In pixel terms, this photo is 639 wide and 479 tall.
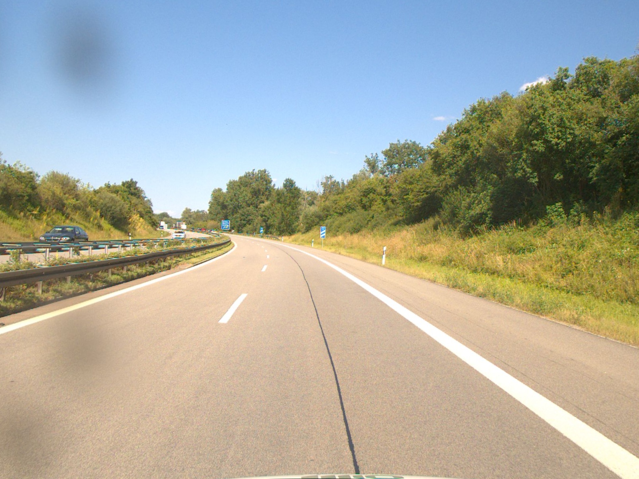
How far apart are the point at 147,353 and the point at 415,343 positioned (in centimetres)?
381

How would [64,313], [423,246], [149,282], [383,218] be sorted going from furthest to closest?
[383,218], [423,246], [149,282], [64,313]

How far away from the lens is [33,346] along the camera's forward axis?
9.20 metres

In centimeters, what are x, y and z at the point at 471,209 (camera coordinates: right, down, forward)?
(884, -164, 3740)

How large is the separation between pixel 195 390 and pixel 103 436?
5.29 feet

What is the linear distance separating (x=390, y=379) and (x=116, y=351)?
393 centimetres

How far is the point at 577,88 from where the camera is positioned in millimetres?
27737

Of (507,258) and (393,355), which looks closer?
(393,355)

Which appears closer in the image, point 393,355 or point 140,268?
point 393,355

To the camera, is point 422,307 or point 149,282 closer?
point 422,307

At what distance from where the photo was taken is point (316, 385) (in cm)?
678

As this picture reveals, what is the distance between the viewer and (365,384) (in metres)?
6.74

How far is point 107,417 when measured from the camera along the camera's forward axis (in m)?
5.54

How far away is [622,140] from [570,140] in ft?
8.02

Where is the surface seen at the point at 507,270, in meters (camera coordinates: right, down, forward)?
(7.78, 1.24, 26.73)

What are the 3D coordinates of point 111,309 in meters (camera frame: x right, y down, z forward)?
(-4.49, 1.44, 13.91)

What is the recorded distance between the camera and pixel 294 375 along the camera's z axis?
729 centimetres

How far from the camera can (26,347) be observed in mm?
9091

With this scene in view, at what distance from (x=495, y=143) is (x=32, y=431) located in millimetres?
32406

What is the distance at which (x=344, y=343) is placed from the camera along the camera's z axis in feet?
30.7

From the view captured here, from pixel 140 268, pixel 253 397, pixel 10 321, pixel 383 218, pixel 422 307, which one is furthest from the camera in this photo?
pixel 383 218

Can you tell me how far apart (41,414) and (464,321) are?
809 cm

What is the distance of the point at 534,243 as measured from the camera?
28536mm
